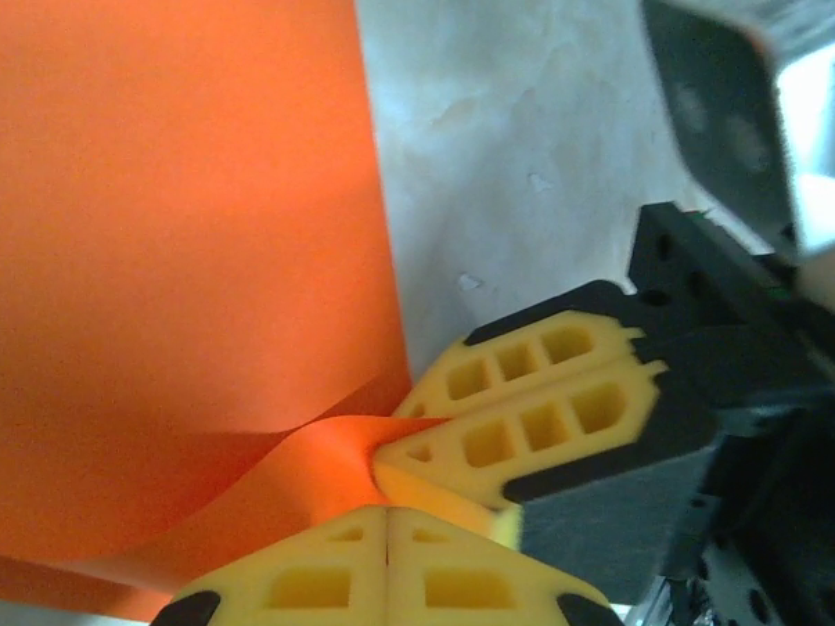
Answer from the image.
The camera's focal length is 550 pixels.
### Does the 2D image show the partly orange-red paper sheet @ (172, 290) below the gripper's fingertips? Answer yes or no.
No.

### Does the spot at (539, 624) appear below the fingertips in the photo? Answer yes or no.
Yes.

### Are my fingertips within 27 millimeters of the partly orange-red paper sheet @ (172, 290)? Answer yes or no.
No.

